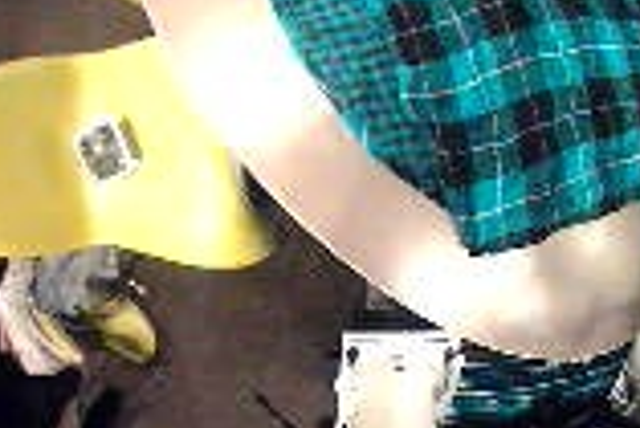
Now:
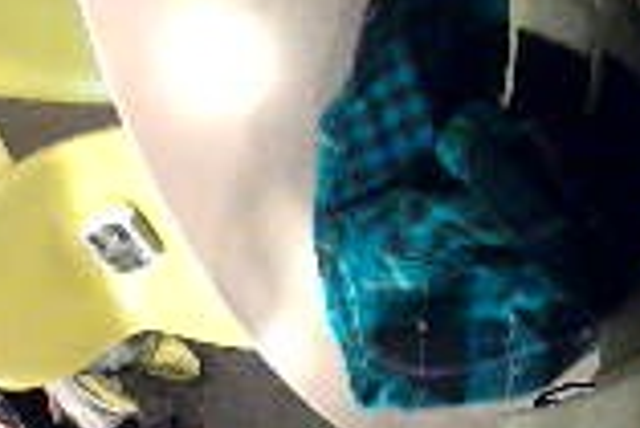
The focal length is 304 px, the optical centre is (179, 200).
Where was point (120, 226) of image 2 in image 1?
[109, 128]
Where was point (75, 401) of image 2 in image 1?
[24, 336]
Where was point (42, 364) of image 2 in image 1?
[10, 241]
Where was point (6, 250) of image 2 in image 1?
[10, 122]
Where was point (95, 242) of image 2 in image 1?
[85, 145]
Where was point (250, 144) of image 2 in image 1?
out of view
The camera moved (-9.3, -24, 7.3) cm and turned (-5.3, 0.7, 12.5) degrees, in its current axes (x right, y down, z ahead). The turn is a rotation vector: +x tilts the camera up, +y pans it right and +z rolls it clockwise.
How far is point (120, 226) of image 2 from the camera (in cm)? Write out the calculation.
Match in image 1: (109, 128)
Lens distortion: small
Without the rotation = (109, 128) rotated by (5.3, -0.7, -12.5) degrees = (86, 115)
Shift in y = 115 - 226 = -111 px
Pixels from centre = 115 - 200 = -85 px
Depth = (focal length * move down - pixels from centre * move ahead) / shift = (304 * (-24) - (-85) * 7.3) / (-111) = (-7296 - (-620.5)) / (-111) = -6675.5 / (-111) = 60.1 cm
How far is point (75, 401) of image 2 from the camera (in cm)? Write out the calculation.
Match in image 1: (24, 336)
Lens distortion: too large to triangulate
Estimated depth ~ 102.8 cm
